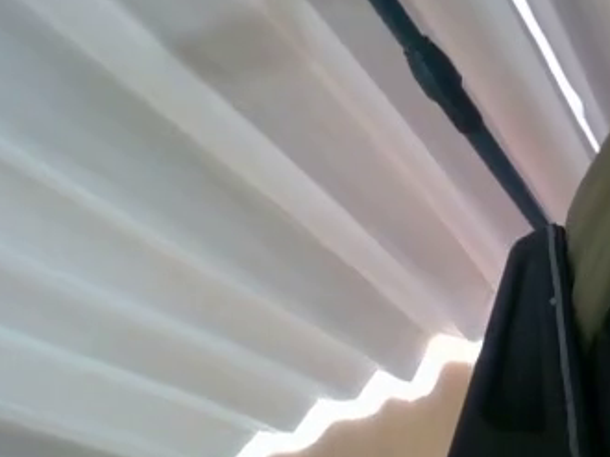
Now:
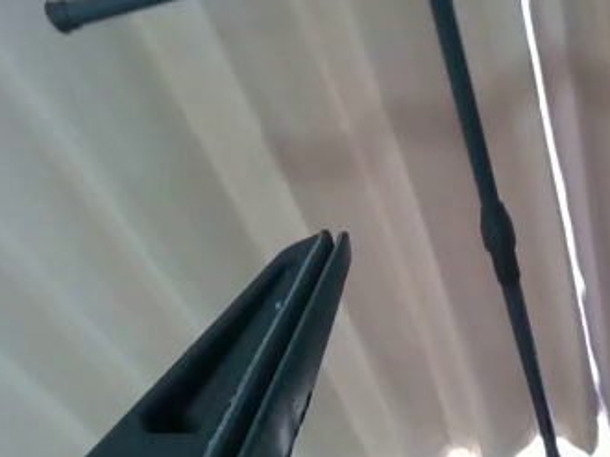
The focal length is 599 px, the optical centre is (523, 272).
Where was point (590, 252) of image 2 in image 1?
[577, 63]
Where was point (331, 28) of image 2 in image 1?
out of view
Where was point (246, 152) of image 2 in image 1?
[153, 64]
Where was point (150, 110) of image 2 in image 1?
[25, 47]
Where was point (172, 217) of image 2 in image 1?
[116, 160]
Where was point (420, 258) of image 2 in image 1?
[390, 125]
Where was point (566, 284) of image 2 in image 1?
[561, 107]
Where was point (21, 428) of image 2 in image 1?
[95, 394]
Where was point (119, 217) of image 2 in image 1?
[63, 177]
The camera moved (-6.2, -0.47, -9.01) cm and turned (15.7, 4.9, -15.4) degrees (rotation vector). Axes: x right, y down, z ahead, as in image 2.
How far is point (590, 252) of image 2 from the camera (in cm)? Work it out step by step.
Match in image 1: (577, 63)
Lens distortion: small
Corrected for the turn = (577, 63) rotated by (-15.7, -4.9, 15.4) degrees = (554, 248)
Shift in x = 554 − 590 = -36 px
Pixels from centre = 554 − 523 = 31 px
Depth = (focal length × move right − pixels from centre × move ahead) / shift = (599 × (-6.2) − 31 × (-9.01)) / (-36) = (-3713.8 − (-279.31)) / (-36) = -3434.49 / (-36) = 95.4 cm
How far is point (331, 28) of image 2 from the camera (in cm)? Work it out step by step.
Match in image 1: out of view, so can't triangulate
Depth ≈ 69.0 cm
